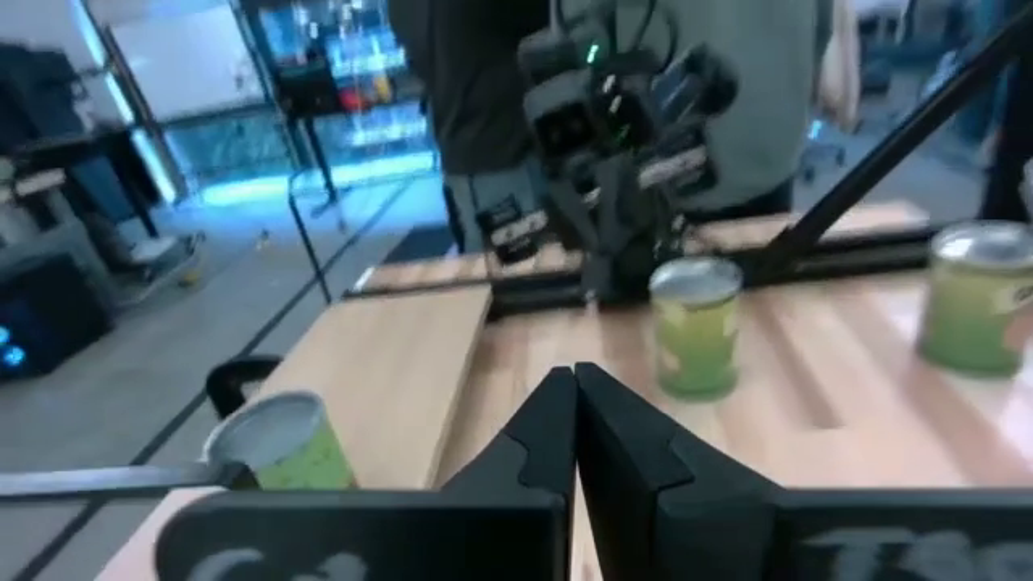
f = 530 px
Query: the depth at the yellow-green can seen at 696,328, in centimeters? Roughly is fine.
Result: 40 cm
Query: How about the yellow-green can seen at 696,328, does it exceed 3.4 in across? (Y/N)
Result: N
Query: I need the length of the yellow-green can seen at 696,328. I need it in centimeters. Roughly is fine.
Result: 12 cm
